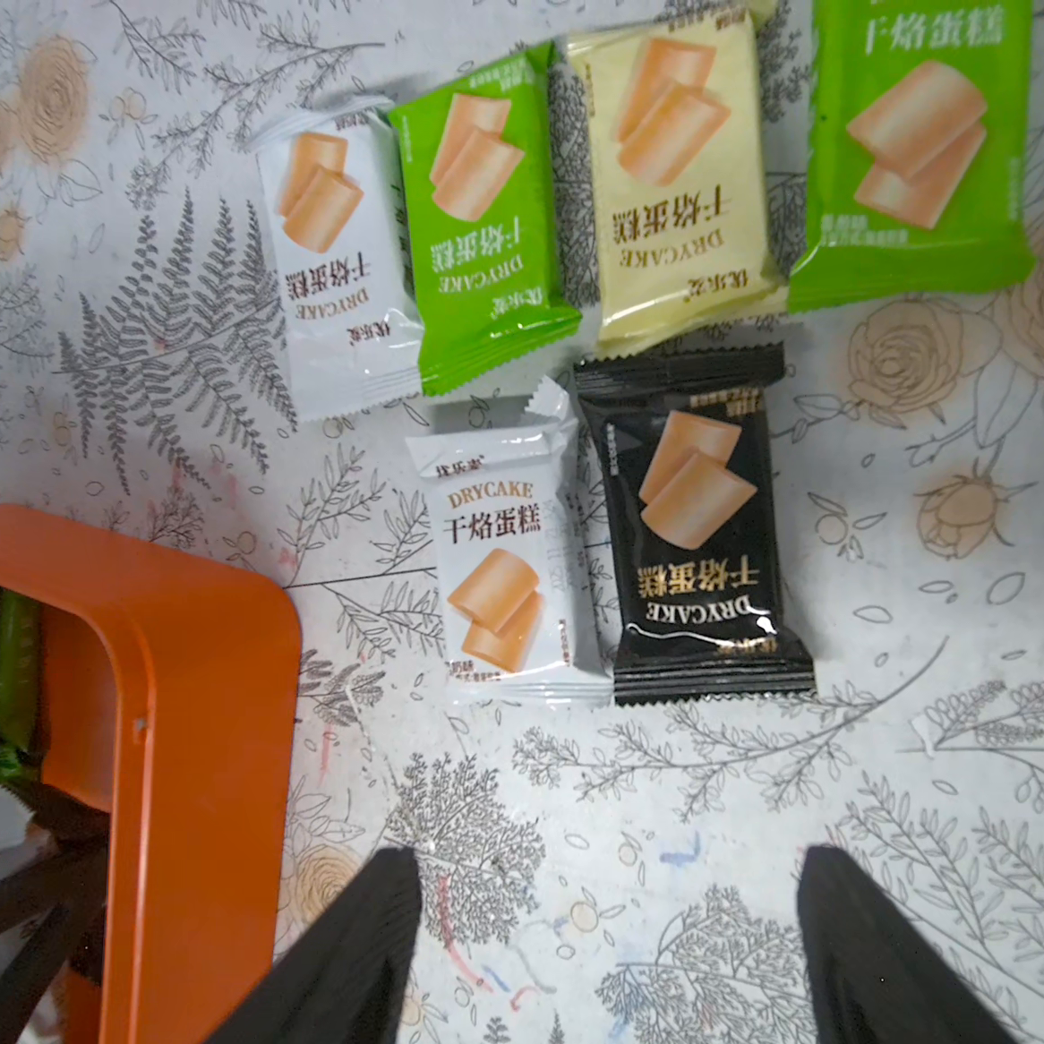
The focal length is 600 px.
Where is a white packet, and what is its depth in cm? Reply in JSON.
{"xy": [494, 475], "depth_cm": 17.1}
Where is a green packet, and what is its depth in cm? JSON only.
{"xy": [918, 136], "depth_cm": 13.2}
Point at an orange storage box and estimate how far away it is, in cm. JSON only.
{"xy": [172, 636], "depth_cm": 17.4}
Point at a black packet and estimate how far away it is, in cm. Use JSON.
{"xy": [709, 639], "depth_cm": 15.6}
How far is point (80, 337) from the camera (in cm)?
24.3
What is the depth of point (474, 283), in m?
0.169
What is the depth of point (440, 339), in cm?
17.6
